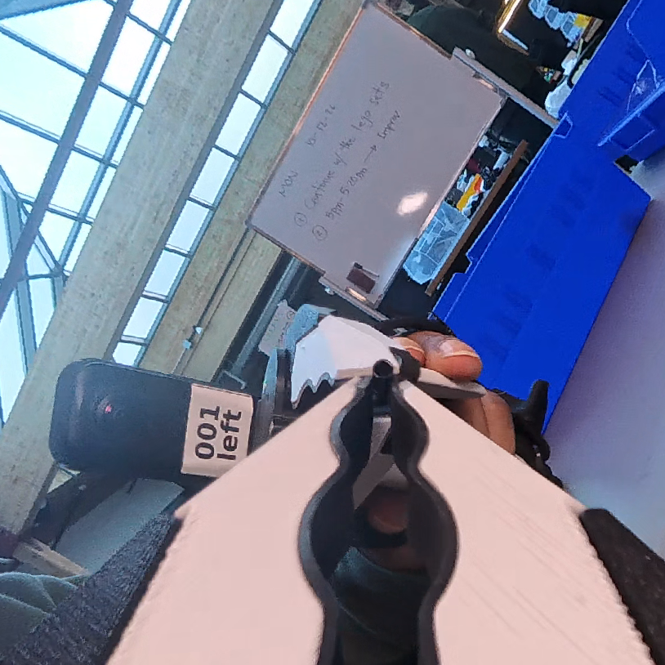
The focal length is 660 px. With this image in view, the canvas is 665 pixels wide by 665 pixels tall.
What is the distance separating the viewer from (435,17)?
10.103ft

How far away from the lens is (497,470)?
101mm

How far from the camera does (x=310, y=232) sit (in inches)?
104.76

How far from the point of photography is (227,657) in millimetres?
69

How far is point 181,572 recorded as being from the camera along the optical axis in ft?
0.272

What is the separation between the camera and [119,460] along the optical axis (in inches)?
10.63
